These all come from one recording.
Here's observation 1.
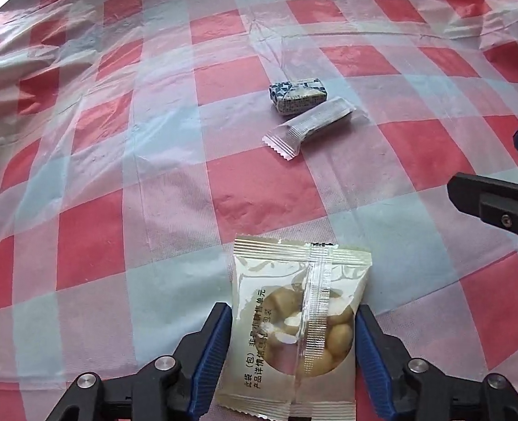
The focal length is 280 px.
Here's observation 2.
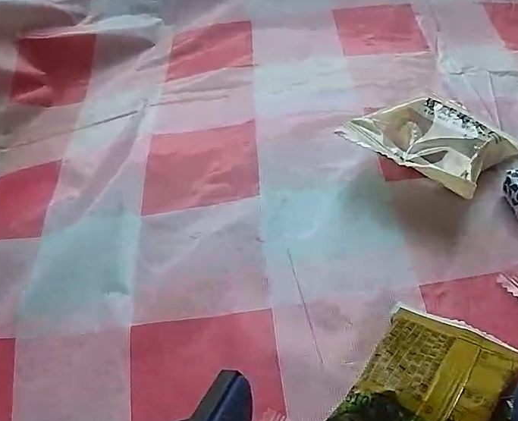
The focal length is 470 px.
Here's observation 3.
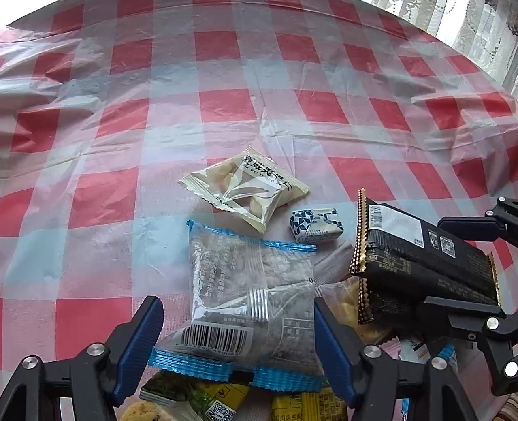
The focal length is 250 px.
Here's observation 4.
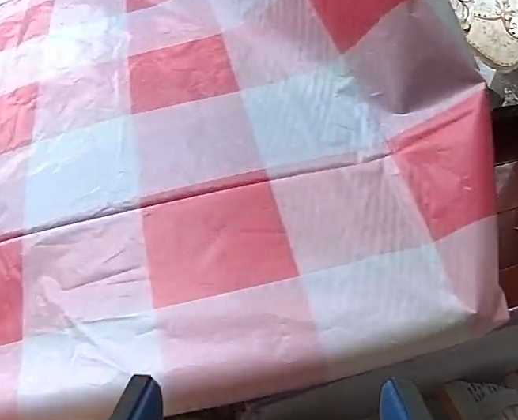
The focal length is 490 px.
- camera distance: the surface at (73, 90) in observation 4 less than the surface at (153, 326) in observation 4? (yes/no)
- No.
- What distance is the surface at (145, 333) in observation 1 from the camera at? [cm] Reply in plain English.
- I'd estimate 12.3cm.
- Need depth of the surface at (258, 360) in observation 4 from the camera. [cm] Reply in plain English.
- 16.3cm from the camera.
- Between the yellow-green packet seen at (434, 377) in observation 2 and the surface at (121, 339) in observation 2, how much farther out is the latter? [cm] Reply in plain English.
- Close to 5.0cm.
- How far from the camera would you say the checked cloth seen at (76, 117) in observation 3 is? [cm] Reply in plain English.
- Roughly 21.4cm.
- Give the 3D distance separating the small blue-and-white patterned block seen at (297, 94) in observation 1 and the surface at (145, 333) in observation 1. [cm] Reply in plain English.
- About 16.3cm.
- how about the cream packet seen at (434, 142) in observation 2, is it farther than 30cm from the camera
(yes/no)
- No.
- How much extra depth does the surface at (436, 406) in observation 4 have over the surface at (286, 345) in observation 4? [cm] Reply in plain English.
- Roughly 8.5cm.
